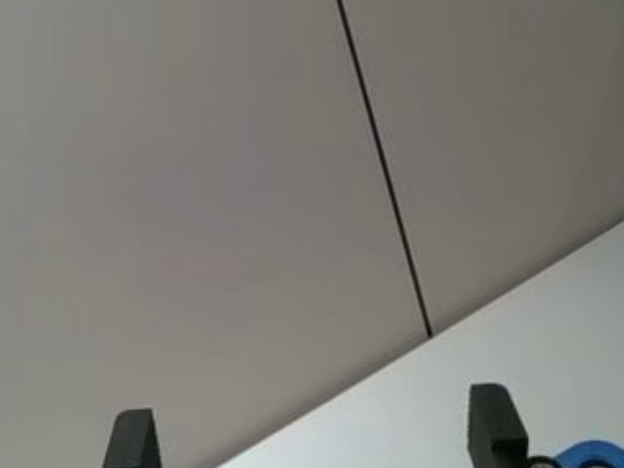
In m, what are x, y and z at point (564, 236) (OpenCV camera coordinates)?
(0.219, 0.002, 0.675)

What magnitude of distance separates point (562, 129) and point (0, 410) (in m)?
0.48

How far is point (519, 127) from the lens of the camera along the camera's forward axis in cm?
62.3

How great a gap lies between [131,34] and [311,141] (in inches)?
5.71

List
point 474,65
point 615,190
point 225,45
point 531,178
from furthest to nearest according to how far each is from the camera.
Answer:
1. point 615,190
2. point 531,178
3. point 474,65
4. point 225,45

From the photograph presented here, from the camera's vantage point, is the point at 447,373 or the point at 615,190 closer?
the point at 447,373

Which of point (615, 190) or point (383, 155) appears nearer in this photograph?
point (383, 155)

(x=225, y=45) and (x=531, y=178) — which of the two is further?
(x=531, y=178)

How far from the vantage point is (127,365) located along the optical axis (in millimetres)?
501

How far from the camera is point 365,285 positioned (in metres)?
0.58

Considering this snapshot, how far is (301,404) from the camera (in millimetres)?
574

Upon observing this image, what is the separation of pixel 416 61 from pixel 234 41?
0.15 m

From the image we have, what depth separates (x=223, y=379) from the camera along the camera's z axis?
0.54 meters

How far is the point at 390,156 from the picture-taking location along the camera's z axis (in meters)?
0.57

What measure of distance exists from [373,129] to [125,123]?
0.18m

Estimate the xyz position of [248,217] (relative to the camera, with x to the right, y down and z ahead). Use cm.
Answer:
(-4.3, -1.2, 52.0)

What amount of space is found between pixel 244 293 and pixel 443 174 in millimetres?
182

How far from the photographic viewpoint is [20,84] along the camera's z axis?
1.408ft

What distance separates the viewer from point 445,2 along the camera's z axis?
1.841 ft

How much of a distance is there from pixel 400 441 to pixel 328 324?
10.0cm

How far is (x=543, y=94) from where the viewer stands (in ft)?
2.06

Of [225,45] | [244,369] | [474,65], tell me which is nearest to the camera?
[225,45]

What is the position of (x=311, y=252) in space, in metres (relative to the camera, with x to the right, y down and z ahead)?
(-0.001, 0.012, 0.551)
